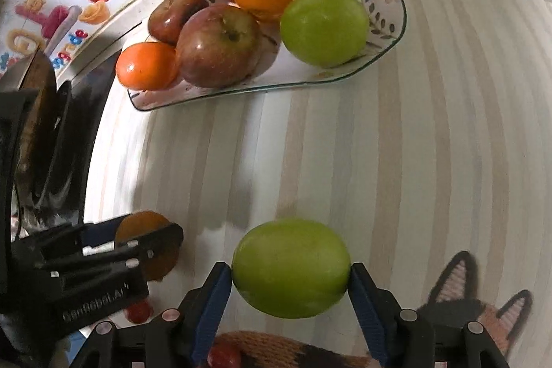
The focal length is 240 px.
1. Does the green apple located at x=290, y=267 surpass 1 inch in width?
yes
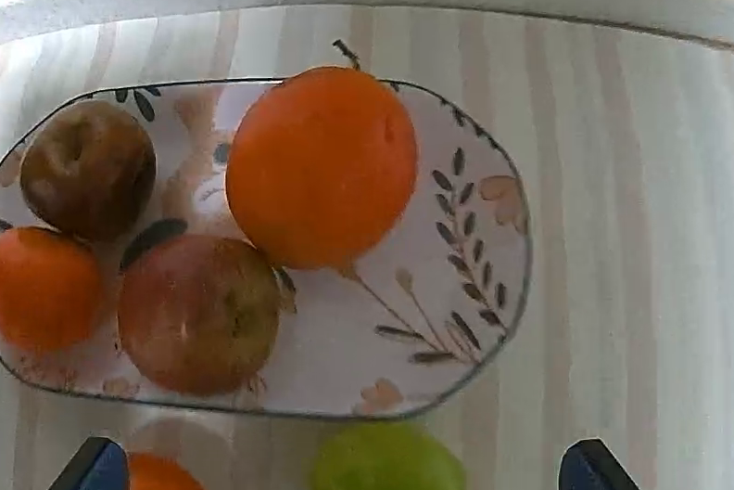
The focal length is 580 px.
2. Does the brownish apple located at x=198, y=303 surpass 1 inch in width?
yes
